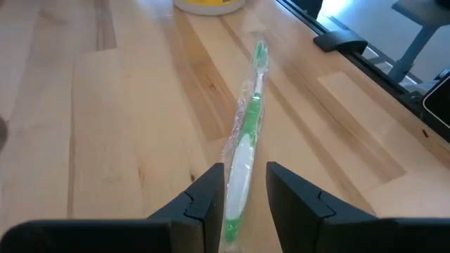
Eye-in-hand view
forward end effector travel left to the toothbrush - 5.0 cm
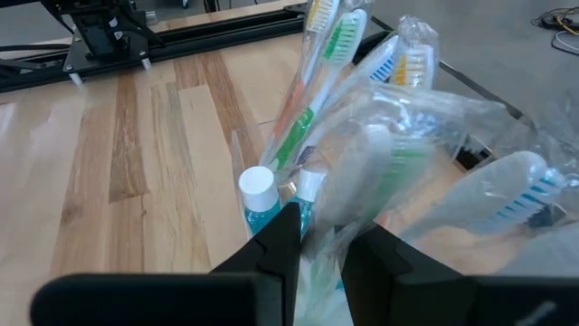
forward end effector travel left to the green toothbrush at (340, 49) - 8.0 cm
